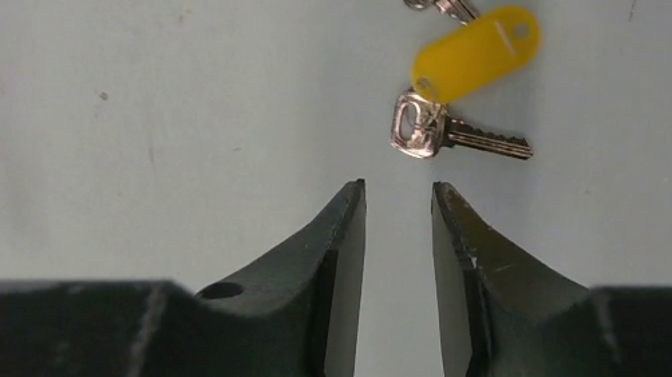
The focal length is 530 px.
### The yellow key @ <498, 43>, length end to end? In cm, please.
Around 4.9 centimetres, longest side.

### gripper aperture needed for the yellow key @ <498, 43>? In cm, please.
Maybe 2.1 centimetres.

